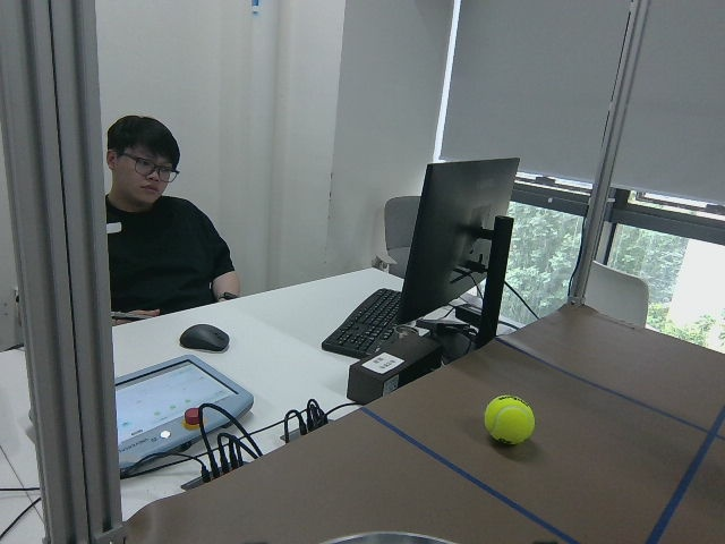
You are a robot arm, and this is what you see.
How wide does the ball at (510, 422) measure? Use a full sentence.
From the image, the width of the ball at (510, 422) is estimated at 2.7 inches.

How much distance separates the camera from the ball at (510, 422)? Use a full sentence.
The camera sees the ball at (510, 422) at a depth of 28.5 inches.

